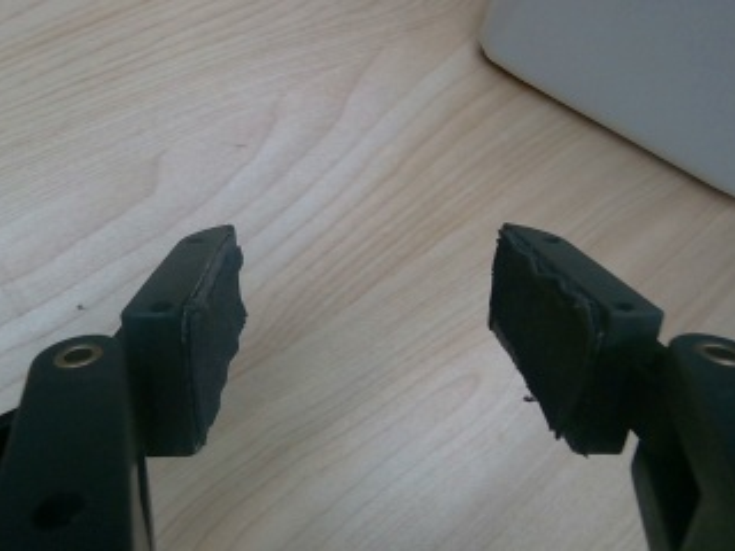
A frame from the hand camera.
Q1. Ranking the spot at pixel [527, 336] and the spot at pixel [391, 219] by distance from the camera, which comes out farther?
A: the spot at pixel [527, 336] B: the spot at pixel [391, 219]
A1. B

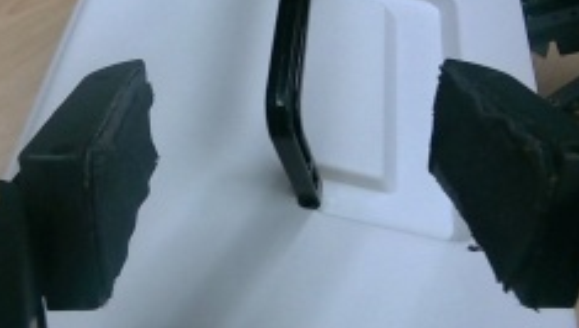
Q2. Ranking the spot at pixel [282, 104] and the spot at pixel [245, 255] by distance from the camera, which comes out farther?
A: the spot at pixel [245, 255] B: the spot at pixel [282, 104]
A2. A

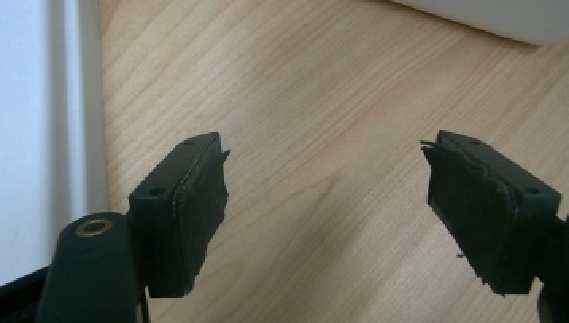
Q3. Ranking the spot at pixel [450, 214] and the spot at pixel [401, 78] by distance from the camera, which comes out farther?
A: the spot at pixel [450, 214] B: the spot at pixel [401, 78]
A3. B

